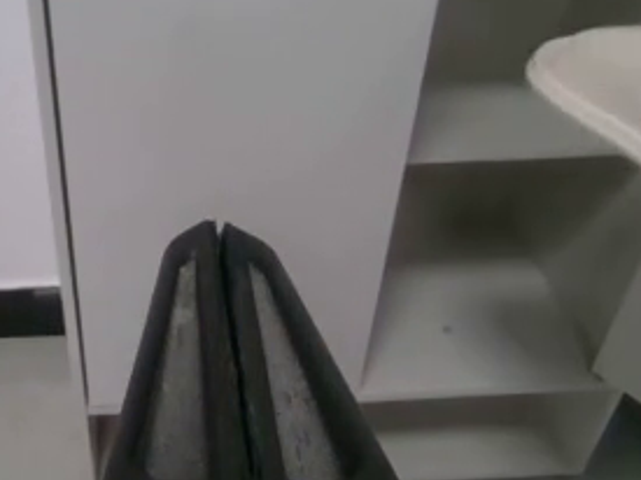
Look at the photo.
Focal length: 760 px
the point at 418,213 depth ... 83.4cm
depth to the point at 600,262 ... 70.4cm
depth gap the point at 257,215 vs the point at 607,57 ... 10.3cm
